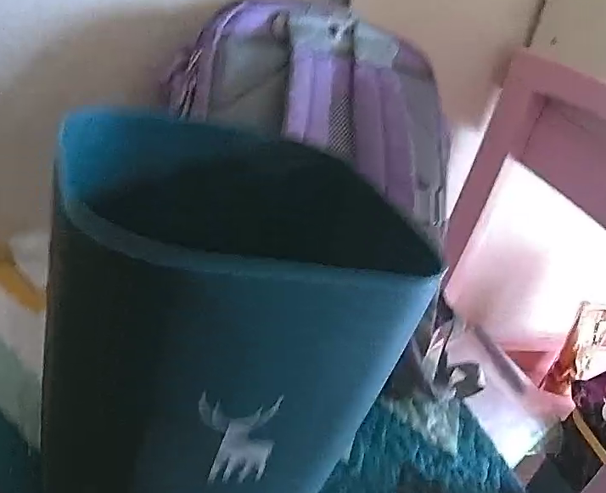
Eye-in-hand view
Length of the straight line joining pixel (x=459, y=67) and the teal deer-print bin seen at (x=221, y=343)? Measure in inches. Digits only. 26.4
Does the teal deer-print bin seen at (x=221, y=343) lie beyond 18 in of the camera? no
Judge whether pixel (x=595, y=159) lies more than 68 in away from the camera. no
